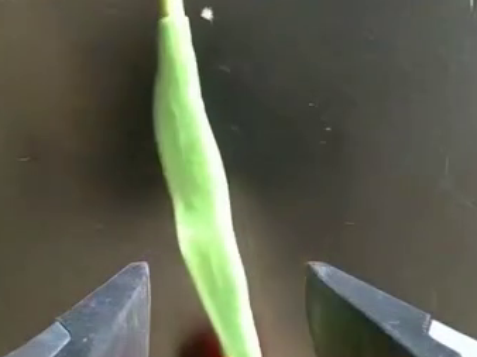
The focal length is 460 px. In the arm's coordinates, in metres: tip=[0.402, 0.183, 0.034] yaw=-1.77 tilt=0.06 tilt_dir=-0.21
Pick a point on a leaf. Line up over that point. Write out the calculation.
Leaf: pixel (206, 218)
Spot straight below the gripper: (231, 249)
Offset right in the image ≈ -0.007 m
Offset up in the image ≈ 0.010 m
Image right, in the arm's axes = (cos(yaw), sin(yaw)) = (cos(-1.77), sin(-1.77)) = (-0.198, -0.980)
Image up, in the arm's axes = (-sin(yaw), cos(yaw)) = (0.980, -0.198)
Move = offset right * image right + offset up * image up = -0.007 * (-0.198, -0.980) + 0.010 * (0.980, -0.198) = (0.011, 0.005) m
New position = tip + move = (0.402, 0.183) + (0.011, 0.005) = (0.413, 0.188) m
Length of the move = sqrt(0.011^2 + 0.005^2) = 0.012 m
Lined up before moving (within 0.02 m)? 0.012 < 0.02, so yes
